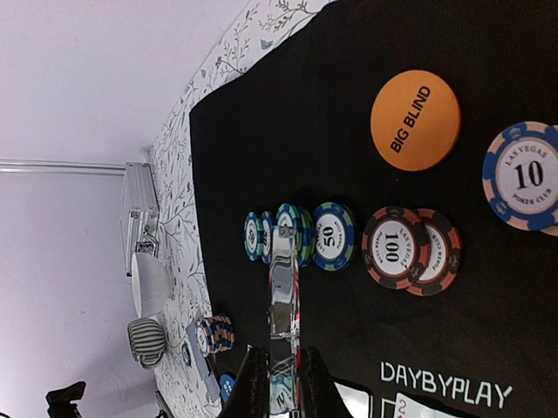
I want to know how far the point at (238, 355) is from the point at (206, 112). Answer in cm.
24.9cm.
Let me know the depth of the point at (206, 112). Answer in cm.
28.6cm.
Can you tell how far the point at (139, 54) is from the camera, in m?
0.352m.
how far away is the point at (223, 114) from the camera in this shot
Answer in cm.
26.8cm.
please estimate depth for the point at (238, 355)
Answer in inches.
10.8in.
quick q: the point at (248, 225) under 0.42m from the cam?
Yes.
